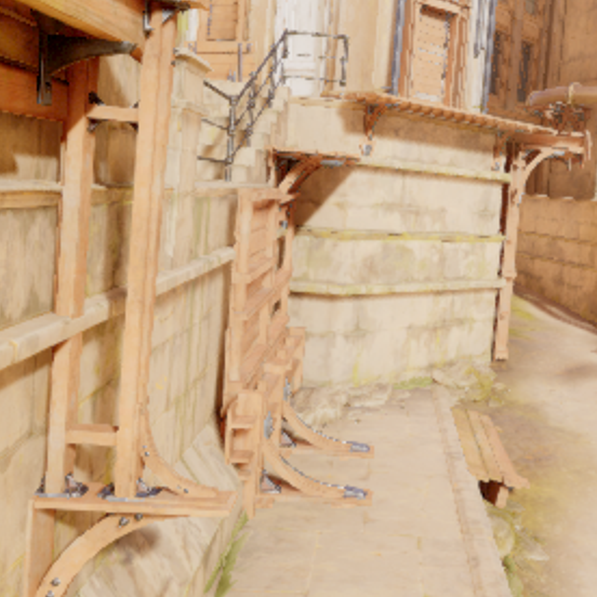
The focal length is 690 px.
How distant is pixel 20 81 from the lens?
10.8ft

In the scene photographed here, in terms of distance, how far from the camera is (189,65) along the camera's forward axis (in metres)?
5.52

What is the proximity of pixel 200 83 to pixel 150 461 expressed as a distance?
3266 millimetres

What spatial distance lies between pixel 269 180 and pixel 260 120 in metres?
1.05

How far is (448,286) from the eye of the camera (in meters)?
12.9

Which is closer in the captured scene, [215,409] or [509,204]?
[215,409]

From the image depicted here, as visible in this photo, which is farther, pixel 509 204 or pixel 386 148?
pixel 509 204

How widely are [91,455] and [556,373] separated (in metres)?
11.2

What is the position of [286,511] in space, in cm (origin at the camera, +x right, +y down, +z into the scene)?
(-4, 232, 818)

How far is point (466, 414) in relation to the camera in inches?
457

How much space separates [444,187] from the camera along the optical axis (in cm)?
1269

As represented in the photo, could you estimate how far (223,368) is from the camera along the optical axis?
837 centimetres

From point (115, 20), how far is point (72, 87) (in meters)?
0.58

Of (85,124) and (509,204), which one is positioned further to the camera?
(509,204)

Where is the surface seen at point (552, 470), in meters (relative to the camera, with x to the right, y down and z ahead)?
(3.88, 2.58, 10.25)

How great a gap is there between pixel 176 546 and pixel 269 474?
125 inches

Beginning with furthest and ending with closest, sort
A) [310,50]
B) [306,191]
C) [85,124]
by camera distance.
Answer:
1. [310,50]
2. [306,191]
3. [85,124]

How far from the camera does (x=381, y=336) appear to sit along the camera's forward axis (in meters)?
12.4

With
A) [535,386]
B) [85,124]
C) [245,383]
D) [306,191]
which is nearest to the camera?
[85,124]

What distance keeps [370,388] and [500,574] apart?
5.64 m

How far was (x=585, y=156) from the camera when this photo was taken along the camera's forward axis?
13.3m

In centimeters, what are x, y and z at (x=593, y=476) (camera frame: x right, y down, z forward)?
(449, 269, 1013)

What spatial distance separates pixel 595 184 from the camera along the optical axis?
58.5ft
